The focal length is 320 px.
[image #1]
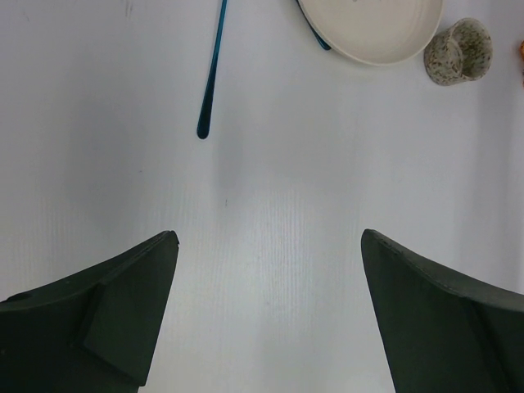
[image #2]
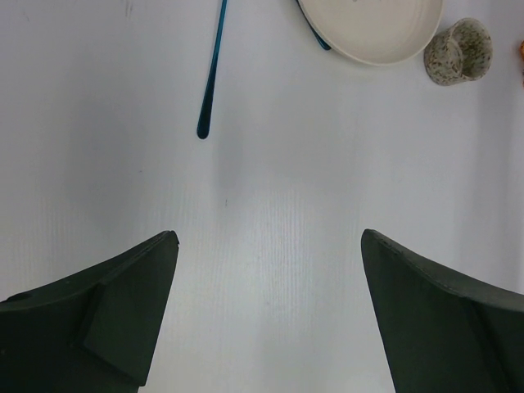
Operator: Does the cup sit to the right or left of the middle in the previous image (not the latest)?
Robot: Right.
